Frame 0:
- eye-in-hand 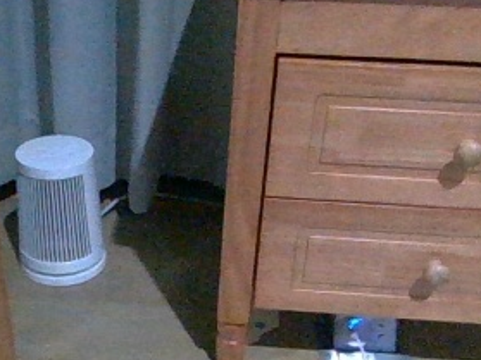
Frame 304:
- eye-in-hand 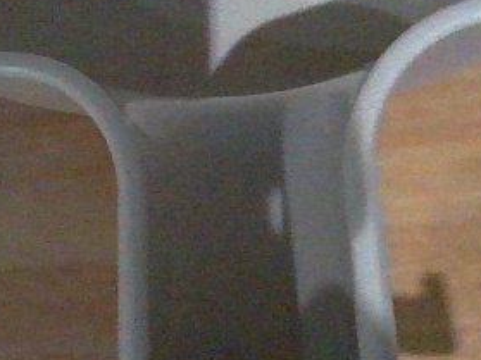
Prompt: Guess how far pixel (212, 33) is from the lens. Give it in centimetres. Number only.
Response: 15.5

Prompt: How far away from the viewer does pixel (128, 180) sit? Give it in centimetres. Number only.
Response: 7.7

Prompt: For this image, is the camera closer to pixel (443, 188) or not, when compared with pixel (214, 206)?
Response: No

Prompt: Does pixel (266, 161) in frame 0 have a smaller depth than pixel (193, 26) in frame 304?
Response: No

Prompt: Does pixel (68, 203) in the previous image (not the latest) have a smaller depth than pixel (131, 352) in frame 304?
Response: No

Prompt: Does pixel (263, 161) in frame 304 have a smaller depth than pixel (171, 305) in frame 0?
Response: Yes

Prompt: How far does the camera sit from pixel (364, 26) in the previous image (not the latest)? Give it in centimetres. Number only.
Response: 62.9

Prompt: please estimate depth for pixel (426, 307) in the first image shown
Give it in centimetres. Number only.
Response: 77.8

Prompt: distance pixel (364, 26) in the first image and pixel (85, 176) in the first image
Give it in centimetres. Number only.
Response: 44.1

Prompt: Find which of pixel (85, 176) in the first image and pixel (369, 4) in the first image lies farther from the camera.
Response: pixel (85, 176) in the first image

